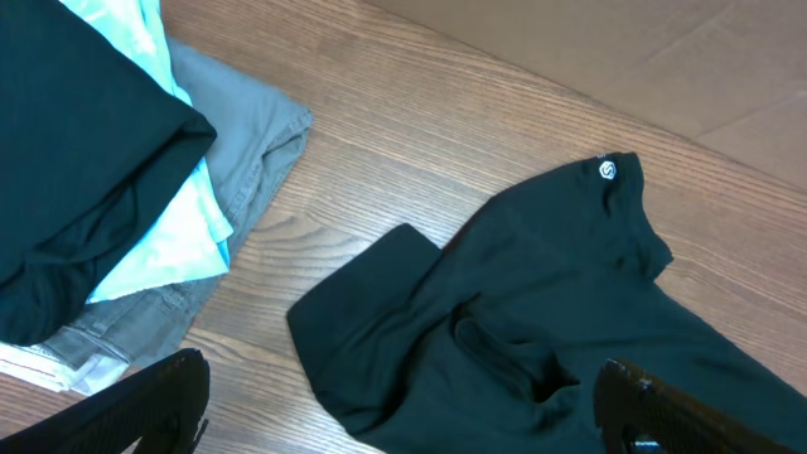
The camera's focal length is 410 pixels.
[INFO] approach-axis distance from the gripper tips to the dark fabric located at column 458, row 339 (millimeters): 231
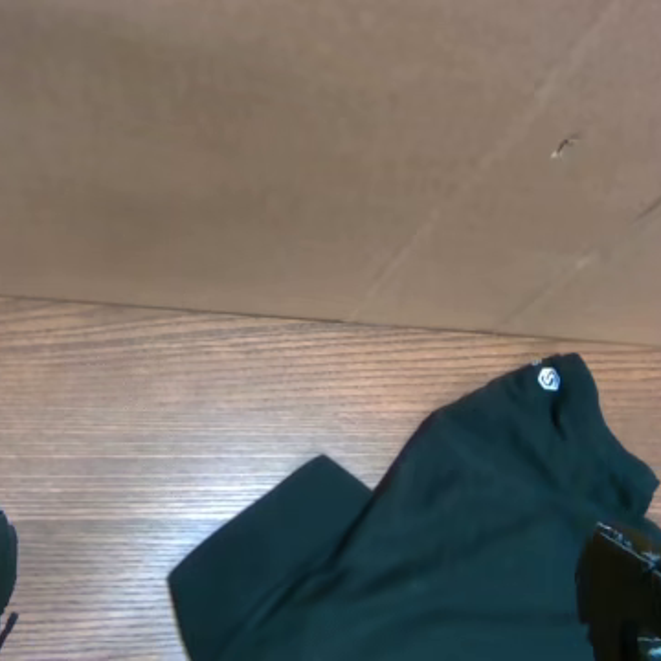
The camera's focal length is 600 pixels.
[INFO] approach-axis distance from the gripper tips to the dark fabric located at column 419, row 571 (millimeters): 246
